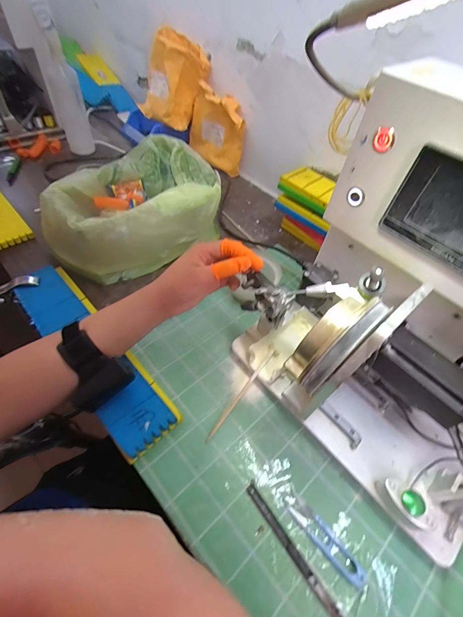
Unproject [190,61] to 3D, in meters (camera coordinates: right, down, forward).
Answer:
(-0.096, -0.583, 0.684)

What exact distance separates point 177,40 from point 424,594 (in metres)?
1.094

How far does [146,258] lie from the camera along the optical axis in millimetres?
513

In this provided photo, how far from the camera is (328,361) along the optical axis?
26.1 centimetres

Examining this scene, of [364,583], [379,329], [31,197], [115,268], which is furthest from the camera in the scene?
[31,197]

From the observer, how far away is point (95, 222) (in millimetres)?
438

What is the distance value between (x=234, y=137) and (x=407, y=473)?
0.761 m

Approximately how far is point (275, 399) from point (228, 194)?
50.6 cm

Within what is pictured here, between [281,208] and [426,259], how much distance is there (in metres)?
0.381

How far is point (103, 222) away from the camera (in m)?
0.442

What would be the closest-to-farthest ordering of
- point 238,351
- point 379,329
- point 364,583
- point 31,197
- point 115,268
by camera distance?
point 379,329, point 364,583, point 238,351, point 115,268, point 31,197

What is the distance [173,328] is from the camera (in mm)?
470

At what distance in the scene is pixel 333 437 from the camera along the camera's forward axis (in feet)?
1.216

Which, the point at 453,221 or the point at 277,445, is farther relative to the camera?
the point at 277,445

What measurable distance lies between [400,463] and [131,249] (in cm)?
49.2

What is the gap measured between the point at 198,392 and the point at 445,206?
1.154 ft

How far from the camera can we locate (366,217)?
0.326 metres

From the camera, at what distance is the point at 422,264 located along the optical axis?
11.95 inches

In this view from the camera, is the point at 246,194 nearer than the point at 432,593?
No

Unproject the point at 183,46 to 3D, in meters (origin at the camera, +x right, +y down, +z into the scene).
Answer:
(-0.123, -0.671, 0.743)

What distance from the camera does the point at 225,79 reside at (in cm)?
68.8

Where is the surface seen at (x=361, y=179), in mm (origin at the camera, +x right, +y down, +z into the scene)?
(139, -138, 311)

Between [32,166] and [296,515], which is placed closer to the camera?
[296,515]
